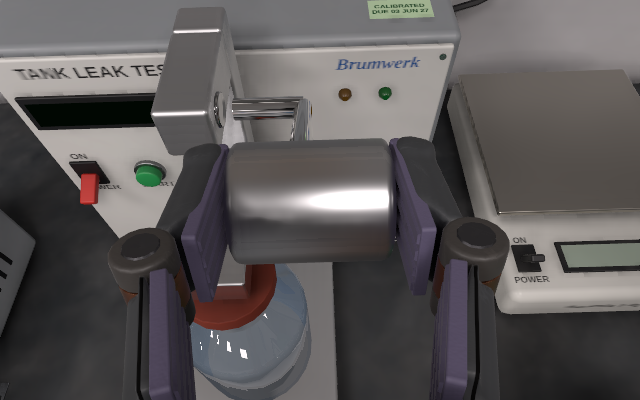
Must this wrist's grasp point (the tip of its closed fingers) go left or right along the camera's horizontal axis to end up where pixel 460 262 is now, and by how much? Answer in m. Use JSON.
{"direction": "right", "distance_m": 0.033}

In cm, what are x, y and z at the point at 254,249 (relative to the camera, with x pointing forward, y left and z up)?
(13.1, 1.9, -1.5)

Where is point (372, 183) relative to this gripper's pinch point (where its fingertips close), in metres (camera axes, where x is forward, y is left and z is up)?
(-0.010, -0.018, 0.003)

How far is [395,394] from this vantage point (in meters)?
0.453

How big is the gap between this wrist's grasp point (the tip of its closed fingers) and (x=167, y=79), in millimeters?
141

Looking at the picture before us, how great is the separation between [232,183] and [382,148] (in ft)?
0.148

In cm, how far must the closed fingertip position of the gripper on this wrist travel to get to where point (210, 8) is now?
18.8

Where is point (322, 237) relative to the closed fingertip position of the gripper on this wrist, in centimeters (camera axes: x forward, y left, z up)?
(-0.8, -0.4, -1.2)

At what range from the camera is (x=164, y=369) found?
0.254 feet

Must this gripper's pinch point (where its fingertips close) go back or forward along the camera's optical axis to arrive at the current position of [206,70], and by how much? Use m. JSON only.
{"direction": "forward", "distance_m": 0.102}

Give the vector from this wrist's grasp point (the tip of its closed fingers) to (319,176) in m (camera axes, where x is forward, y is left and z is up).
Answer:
(-0.010, -0.003, 0.005)

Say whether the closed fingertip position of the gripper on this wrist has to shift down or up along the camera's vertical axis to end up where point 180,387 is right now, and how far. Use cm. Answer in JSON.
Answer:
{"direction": "down", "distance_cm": 3.5}

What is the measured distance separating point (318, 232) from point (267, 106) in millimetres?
127

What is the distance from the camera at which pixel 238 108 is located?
0.237 meters

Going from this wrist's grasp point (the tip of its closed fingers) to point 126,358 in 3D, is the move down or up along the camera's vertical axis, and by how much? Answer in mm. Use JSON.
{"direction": "down", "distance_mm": 33}

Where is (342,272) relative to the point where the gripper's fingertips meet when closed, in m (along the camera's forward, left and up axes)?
(0.393, -0.030, -0.088)

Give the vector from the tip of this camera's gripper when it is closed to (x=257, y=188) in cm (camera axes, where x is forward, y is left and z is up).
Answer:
(-1.0, 1.5, 0.2)

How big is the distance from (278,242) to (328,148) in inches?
1.24

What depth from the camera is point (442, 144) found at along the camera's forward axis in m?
0.637

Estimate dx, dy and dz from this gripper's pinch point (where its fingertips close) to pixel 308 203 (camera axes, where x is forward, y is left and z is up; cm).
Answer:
(-1.1, 0.0, -0.2)
